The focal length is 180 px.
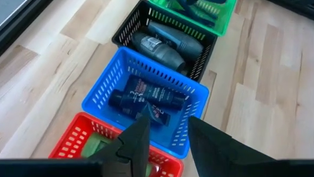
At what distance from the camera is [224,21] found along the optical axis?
34.6 cm

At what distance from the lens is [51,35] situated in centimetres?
31.7

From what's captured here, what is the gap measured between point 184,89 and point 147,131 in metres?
0.206

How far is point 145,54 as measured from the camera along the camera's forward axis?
0.309 m

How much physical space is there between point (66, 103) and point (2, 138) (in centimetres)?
9.6

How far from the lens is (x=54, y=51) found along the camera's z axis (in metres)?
0.307

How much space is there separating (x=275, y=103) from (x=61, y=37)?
43.4 centimetres

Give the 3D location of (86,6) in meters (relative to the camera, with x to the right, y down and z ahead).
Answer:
(-0.144, -0.167, 0.357)

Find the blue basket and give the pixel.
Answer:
(103,85)

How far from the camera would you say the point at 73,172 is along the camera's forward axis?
0.114 ft

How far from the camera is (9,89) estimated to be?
26.9 cm

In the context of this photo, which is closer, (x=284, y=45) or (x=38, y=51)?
(x=38, y=51)

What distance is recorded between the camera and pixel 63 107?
0.899 feet

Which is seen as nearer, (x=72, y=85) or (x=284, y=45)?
(x=72, y=85)

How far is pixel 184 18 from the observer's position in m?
0.316

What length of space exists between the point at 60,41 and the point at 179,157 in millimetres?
284

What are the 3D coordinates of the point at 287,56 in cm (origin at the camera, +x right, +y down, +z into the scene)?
(30.1, -7.5, 40.9)
